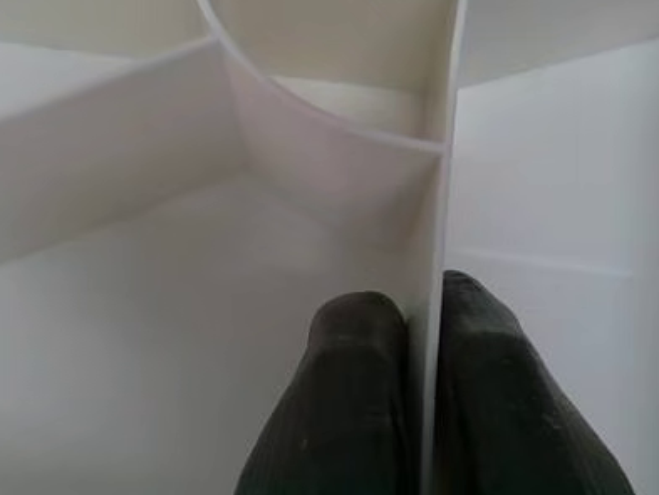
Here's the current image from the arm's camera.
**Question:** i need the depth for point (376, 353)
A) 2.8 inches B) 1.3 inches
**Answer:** A

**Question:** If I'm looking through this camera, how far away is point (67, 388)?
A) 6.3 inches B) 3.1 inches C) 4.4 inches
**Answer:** C

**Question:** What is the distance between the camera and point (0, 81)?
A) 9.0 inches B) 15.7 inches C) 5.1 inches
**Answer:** C

